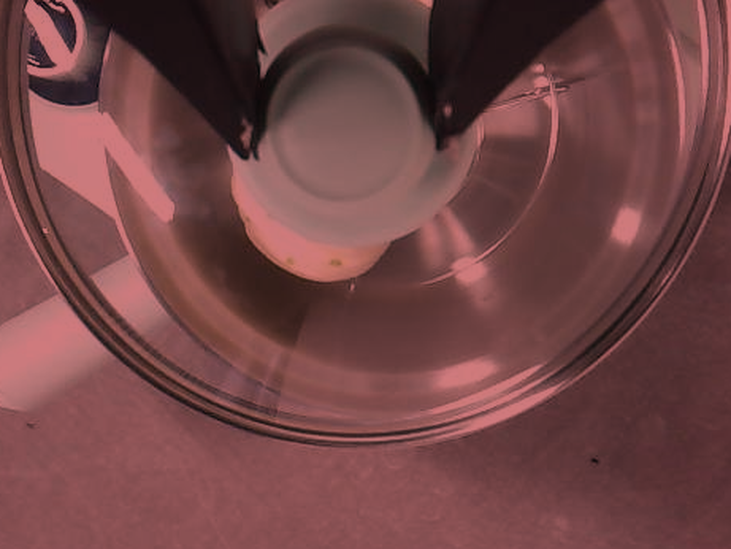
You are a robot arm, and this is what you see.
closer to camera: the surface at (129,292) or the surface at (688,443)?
The nearer one is the surface at (129,292).
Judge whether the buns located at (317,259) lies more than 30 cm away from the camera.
no
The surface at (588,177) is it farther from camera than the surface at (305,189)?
yes
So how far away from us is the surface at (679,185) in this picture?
16.3 cm, roughly.
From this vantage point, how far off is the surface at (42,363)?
It's 24.1 cm away.
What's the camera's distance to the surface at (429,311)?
18.5 cm or so.
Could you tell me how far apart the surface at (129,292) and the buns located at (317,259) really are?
About 4.6 cm.
